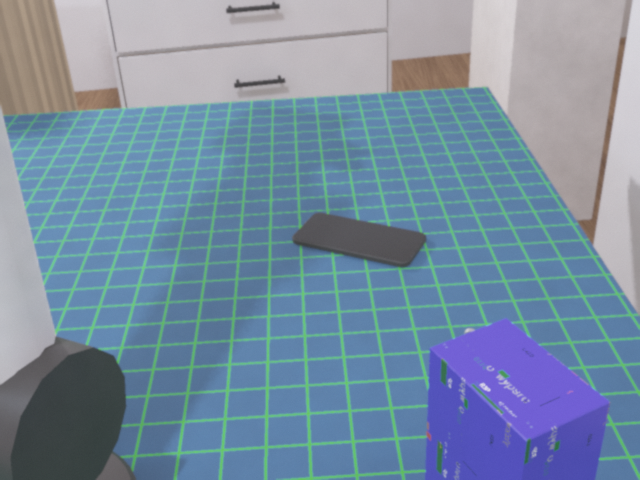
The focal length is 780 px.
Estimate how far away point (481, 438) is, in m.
0.464
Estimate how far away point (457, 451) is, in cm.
49.6
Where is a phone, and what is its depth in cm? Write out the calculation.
Position in the image: (360, 239)
Edges: (301, 227), (418, 251)
Span in pixels = sqrt((418 - 301)^2 + (251 - 227)^2) = 119 px
Physical span: about 14.9 cm
Depth = focal length * physical span / span in pixels = 780 * 14.9 / 119 = 97.7 cm
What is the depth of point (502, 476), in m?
0.454
